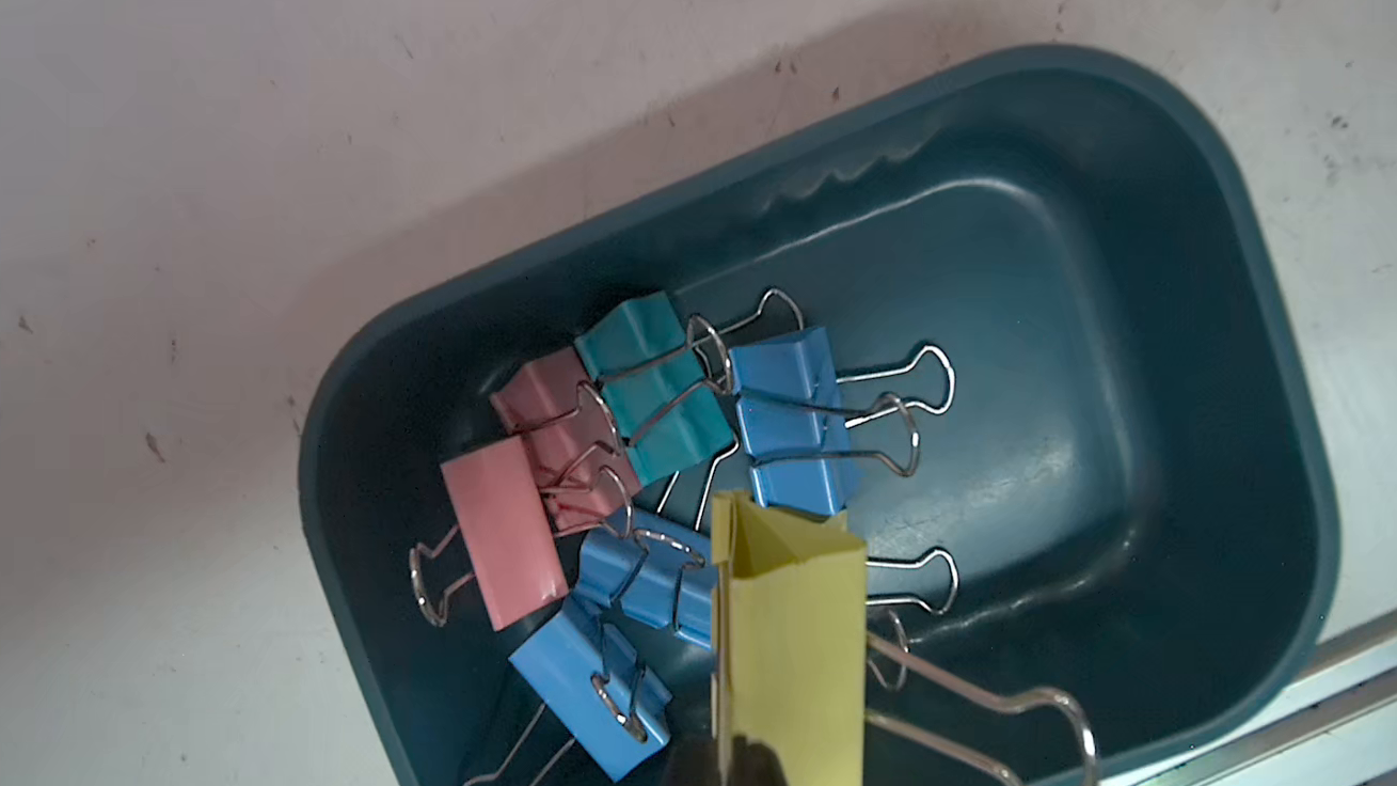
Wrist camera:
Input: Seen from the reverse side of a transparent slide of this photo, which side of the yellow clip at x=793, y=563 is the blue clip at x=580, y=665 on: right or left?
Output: right
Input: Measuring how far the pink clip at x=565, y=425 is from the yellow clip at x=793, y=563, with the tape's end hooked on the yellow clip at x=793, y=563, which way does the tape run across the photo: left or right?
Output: left
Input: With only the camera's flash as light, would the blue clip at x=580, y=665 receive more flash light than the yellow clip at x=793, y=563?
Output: no
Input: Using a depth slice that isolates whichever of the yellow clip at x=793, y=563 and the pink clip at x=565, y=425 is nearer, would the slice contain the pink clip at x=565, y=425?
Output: no
